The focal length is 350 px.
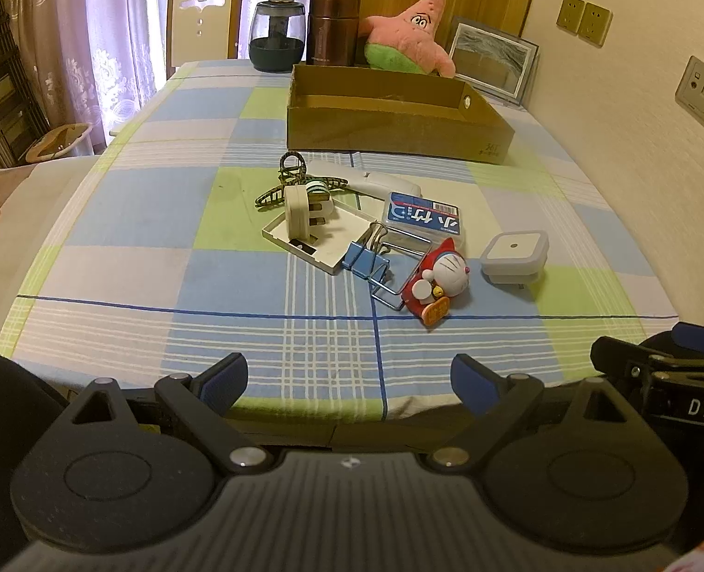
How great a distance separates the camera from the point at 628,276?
37.6 cm

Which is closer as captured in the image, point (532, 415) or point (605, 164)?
point (532, 415)

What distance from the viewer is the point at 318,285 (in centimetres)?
31.3

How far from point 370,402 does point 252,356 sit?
0.098 metres

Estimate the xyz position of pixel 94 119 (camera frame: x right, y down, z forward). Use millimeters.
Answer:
(-1449, -920, 1377)

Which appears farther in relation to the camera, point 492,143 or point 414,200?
point 492,143

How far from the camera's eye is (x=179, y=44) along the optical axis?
1.069 metres

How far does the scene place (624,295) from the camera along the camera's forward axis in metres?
0.352

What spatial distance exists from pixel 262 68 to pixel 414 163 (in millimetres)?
448

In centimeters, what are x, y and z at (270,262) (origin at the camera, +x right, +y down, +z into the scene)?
(-7.7, -2.2, 32.0)

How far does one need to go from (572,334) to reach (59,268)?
55.0 cm

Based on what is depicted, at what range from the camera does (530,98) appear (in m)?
0.682

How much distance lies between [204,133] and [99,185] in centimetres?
17.9

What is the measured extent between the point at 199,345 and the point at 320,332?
100 millimetres

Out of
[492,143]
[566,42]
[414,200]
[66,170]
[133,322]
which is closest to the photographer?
[133,322]

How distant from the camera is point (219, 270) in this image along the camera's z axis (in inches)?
12.07

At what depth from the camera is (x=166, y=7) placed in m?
0.985

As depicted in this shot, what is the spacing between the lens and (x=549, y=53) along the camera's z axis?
0.568 meters

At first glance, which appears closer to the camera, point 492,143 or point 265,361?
point 265,361

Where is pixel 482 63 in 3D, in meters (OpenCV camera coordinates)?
(0.315, -0.531, 0.664)

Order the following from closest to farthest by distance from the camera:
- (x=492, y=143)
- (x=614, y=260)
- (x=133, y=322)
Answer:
(x=133, y=322) → (x=614, y=260) → (x=492, y=143)

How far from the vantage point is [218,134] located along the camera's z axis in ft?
1.490

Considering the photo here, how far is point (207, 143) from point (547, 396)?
49.8cm
